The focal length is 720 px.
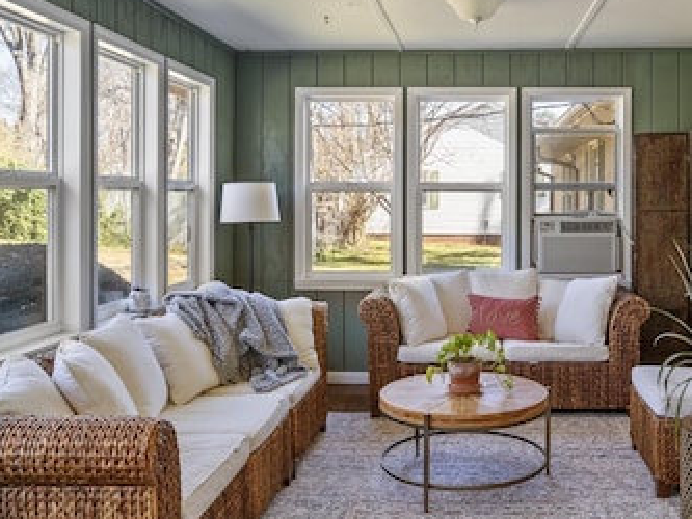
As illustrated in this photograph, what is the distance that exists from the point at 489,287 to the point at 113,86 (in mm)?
2638

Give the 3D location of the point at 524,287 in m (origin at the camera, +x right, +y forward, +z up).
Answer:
(1.23, 4.86, -0.19)

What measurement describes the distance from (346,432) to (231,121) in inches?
99.5

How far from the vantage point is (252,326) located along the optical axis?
12.7 ft

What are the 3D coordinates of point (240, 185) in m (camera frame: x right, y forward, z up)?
(-0.68, 4.92, 0.50)

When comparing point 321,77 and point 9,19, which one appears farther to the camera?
point 321,77

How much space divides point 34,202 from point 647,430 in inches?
118

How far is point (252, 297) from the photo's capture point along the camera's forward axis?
4.07m

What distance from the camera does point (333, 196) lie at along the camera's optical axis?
557 centimetres

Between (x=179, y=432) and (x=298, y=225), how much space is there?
2.78 meters

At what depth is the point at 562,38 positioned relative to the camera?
15.5 ft

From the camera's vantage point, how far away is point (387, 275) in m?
5.49

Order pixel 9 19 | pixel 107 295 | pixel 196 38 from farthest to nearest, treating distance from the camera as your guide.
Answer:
pixel 196 38
pixel 107 295
pixel 9 19

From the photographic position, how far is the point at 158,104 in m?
4.35

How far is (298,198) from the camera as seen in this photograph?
555cm

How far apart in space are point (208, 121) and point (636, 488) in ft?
11.7

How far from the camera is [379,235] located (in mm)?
5518

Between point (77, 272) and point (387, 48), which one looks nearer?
point (77, 272)

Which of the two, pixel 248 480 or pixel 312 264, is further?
pixel 312 264

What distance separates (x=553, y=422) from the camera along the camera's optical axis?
4215 millimetres

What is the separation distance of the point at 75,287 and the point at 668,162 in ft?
11.6

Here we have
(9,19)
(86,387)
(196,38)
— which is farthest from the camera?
(196,38)

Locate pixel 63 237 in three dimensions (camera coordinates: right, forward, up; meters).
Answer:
(-1.29, 3.60, 0.11)
